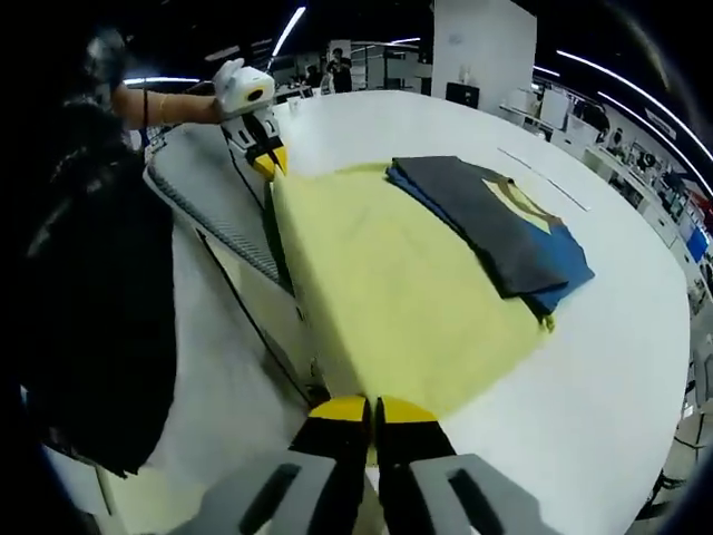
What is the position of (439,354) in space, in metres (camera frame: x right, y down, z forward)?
(0.051, 0.050, 0.162)

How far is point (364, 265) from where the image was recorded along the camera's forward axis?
0.210 meters

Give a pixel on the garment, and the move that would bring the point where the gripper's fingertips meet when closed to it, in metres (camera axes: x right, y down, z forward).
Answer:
(496, 223), offset (0.149, -0.135, 0.131)

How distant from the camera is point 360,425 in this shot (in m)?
0.082

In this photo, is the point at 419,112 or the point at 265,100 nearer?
the point at 265,100

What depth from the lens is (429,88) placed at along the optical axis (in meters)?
2.389

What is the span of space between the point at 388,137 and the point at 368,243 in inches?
15.62

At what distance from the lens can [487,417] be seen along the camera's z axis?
136 mm

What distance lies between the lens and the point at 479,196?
0.299 m

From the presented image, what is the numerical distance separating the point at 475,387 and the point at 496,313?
0.237 ft

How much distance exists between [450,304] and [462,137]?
0.568 meters

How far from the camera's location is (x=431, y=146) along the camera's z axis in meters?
0.443

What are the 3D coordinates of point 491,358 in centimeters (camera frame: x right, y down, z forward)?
(9.8, 5.8, 16.4)

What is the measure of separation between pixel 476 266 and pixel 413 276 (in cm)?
7.2

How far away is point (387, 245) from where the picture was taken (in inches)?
9.10

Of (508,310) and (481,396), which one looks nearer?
(481,396)

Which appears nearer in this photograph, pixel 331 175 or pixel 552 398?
pixel 552 398

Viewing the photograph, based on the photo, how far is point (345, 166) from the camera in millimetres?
366

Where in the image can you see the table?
(603, 379)
